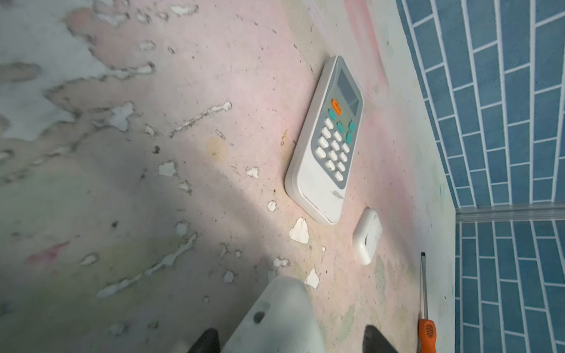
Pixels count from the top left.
Not the pixel distance, the real one: how far is point x=556, y=269 from point x=378, y=87 in inches? Just the number. -> 26.8
Of point x=211, y=28 and point x=556, y=269, which is a longer way from the camera? -> point x=556, y=269
At what distance from the camera does point x=147, y=231 appear in inches? Just the number. -> 3.7
how far apart point x=151, y=46 and point x=211, y=28
In inches, please. Just the number. -> 1.5
